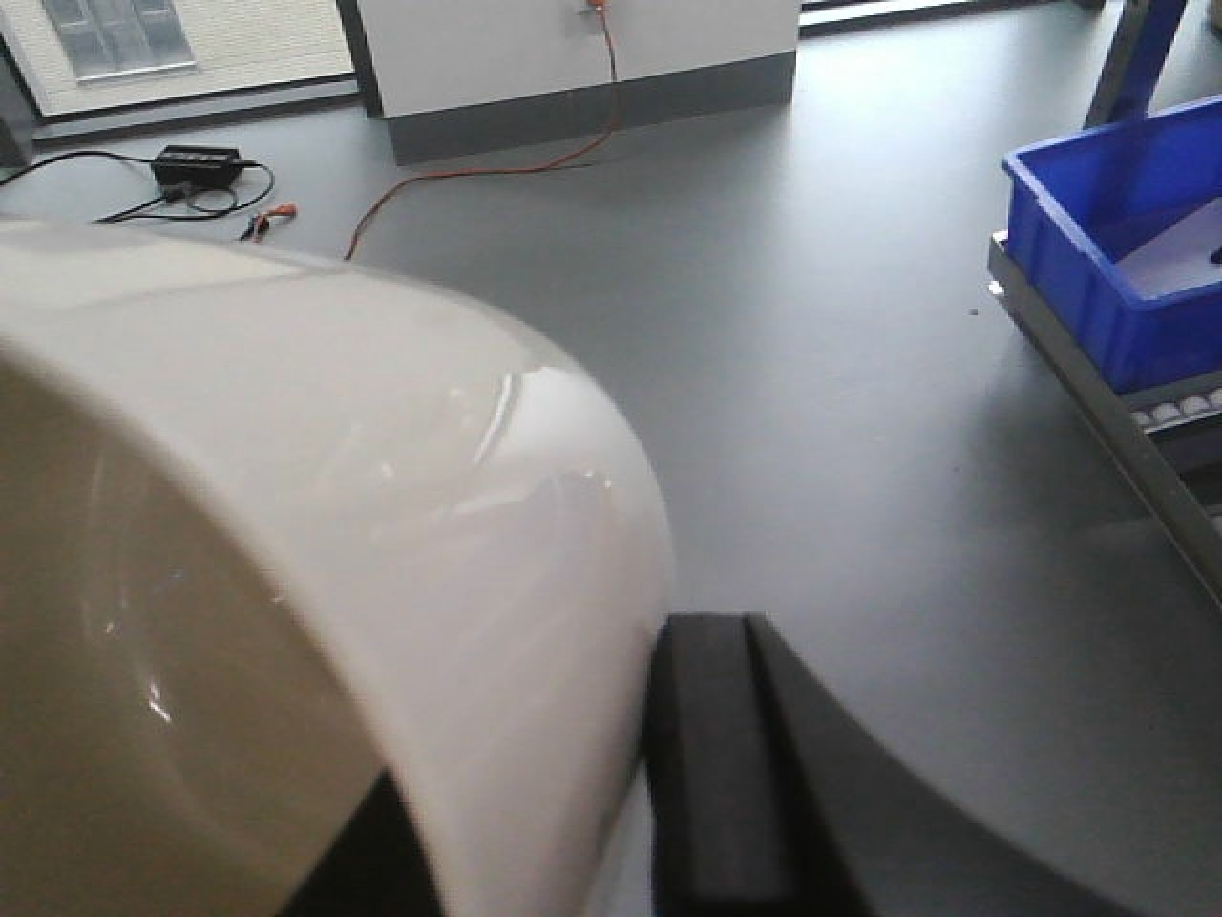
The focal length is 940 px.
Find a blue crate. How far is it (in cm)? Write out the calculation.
Pixel: (1096, 191)
Edges: (1112, 125), (1119, 391)
Apparent span = √((1119 − 1112)² + (391 − 125)²) = 266 px
Actual span ≈ 38.5 cm
Distance = focal length × actual span ÷ apparent span = 940 × 38.5 ÷ 266 = 136.1 cm
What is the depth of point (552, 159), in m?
2.126
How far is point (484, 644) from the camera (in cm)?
8.4
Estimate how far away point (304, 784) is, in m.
0.169
